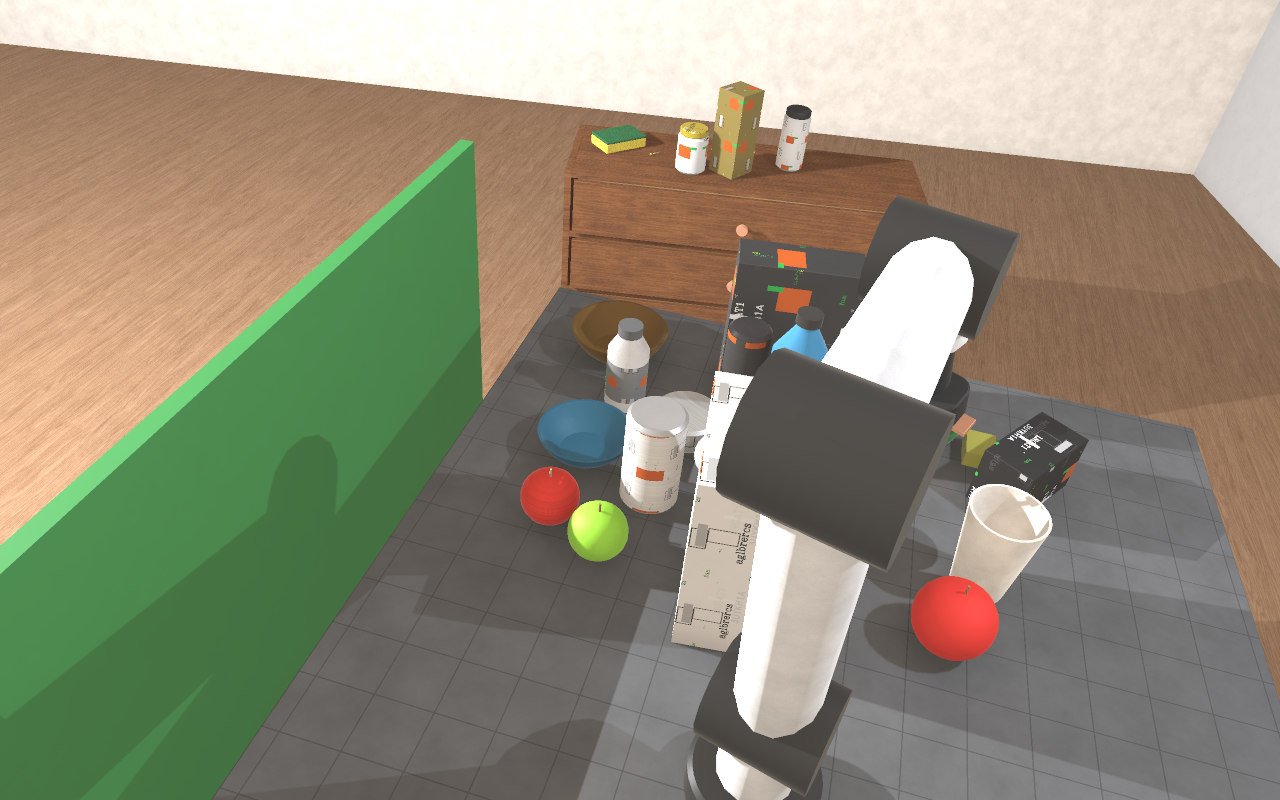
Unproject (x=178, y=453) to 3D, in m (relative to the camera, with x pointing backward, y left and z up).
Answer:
(-0.801, 0.407, -0.047)

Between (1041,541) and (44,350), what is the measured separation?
2.72m

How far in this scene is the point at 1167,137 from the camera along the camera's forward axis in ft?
13.82

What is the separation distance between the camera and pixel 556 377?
1188 millimetres

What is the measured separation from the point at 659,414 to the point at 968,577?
1.176ft

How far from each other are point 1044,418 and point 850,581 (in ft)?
2.25

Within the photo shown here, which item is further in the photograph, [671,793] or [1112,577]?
[1112,577]

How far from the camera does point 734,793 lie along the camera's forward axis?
2.378 feet

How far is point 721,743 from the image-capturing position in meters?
0.68

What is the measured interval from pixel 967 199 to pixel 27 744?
3863 mm

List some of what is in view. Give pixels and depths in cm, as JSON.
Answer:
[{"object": "bottle", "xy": [627, 365], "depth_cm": 109.7}, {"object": "cup", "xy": [992, 549], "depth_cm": 89.0}]

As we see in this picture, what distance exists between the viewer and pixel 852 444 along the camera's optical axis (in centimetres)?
42.6

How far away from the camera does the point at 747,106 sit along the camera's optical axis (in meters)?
1.98

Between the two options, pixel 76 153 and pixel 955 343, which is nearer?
pixel 955 343

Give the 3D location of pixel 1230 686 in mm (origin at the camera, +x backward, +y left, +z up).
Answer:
(-894, -581, -282)

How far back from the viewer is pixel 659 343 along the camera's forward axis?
119.6 cm

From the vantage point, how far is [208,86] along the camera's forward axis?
415.9 centimetres

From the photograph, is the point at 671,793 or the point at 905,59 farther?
the point at 905,59
